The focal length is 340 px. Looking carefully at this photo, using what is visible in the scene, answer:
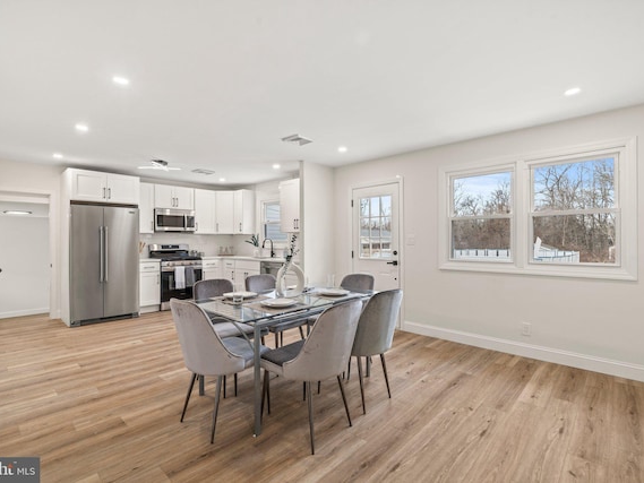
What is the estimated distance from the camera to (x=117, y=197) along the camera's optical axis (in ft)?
17.9

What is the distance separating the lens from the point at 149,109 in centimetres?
312

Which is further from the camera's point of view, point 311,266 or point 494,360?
point 311,266

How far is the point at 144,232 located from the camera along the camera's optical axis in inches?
240

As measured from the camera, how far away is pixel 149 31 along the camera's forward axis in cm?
199

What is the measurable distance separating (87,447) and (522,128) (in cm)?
472

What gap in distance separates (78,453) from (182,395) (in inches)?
31.8

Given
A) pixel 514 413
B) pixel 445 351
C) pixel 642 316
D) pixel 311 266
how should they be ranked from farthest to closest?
pixel 311 266, pixel 445 351, pixel 642 316, pixel 514 413

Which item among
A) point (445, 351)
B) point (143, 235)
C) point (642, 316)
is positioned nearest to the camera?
point (642, 316)

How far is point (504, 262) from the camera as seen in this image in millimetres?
3877

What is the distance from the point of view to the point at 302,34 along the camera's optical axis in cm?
203

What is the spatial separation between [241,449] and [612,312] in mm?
3475

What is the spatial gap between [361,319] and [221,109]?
2.28 metres

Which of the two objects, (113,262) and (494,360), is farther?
(113,262)

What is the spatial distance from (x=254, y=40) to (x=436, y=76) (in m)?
1.35

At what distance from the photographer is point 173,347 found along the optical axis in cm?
404

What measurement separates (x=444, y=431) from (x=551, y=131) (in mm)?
3154

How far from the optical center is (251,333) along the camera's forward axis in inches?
122

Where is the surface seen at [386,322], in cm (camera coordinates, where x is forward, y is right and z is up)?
(265, 51, -64)

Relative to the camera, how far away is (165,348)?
13.1ft

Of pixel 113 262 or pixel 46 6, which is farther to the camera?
pixel 113 262

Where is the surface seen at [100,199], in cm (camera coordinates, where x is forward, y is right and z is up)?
(529, -345, 65)

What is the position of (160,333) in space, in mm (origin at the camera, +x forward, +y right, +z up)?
(4688, -2232, -1266)
